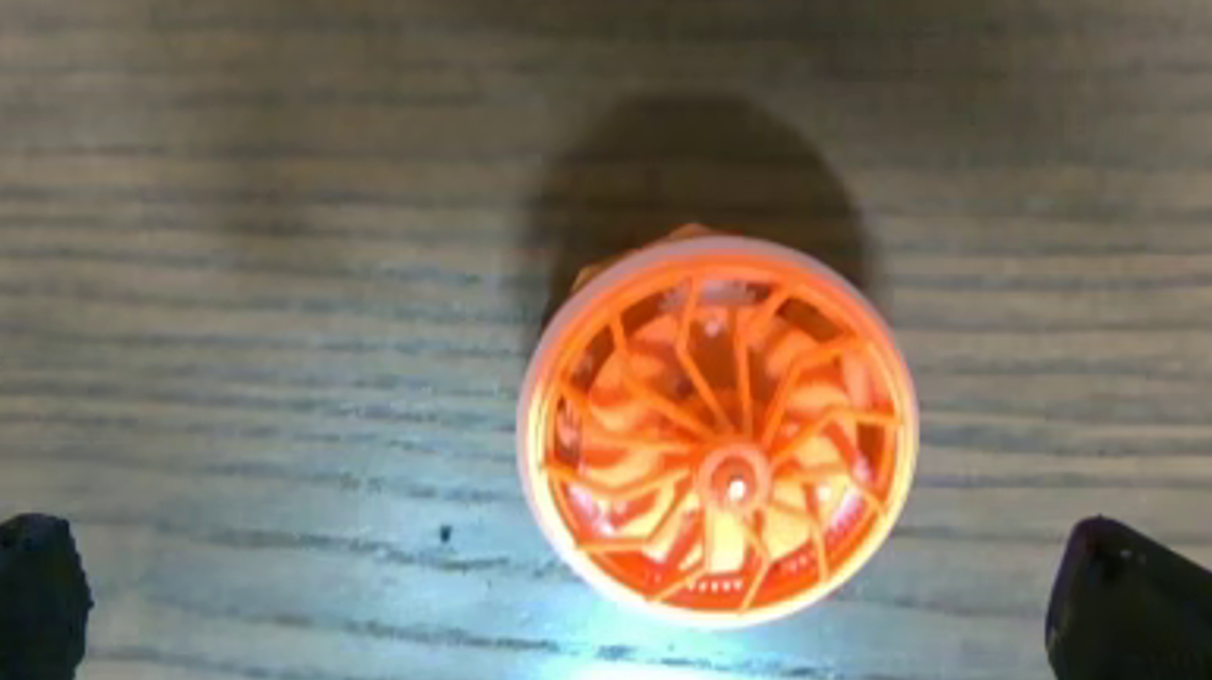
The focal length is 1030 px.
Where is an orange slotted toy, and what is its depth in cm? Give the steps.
Pixel: (719, 417)
Edge pixels: (529, 368), (906, 493)
Apparent span = sqrt((906 - 529)^2 + (493 - 368)^2) = 397 px
Actual span: about 5.1 cm
Distance = focal length * actual span / apparent span = 1030 * 5.1 / 397 = 13.2 cm
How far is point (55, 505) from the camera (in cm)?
16.0
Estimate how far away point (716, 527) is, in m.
0.133
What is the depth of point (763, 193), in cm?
15.2
